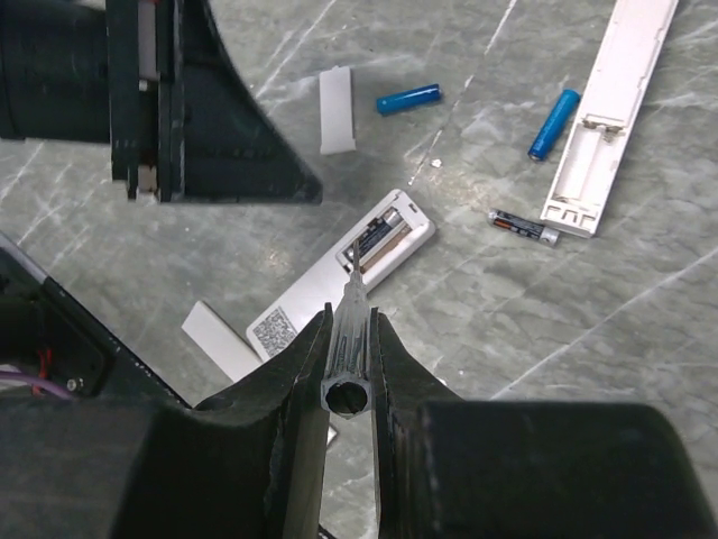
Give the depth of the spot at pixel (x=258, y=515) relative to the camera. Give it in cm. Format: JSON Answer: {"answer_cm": 6.1}
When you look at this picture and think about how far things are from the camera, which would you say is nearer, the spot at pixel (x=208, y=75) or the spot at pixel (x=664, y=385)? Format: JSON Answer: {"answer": "spot at pixel (x=208, y=75)"}
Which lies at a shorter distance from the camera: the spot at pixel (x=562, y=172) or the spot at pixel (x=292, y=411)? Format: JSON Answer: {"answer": "spot at pixel (x=292, y=411)"}
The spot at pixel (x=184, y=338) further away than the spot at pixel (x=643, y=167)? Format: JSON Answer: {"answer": true}
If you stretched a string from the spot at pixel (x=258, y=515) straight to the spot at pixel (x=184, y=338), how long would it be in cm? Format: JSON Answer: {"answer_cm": 32.5}
